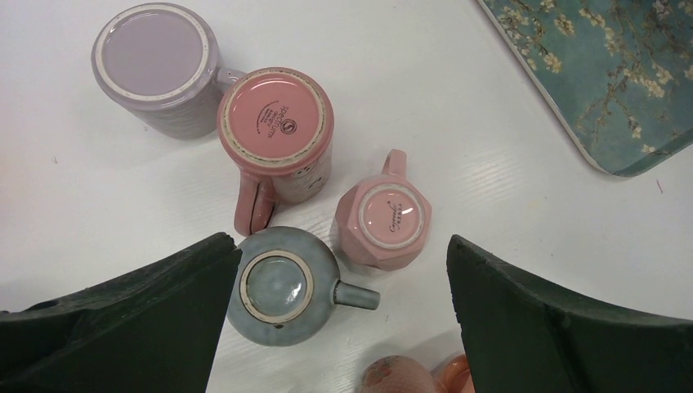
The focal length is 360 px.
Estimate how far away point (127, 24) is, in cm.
29.6
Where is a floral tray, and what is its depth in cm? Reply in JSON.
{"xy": [602, 51], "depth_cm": 42.2}
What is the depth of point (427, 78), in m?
0.403
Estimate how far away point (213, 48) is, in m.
0.301
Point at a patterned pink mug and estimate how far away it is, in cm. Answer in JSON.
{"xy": [275, 119], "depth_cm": 26.1}
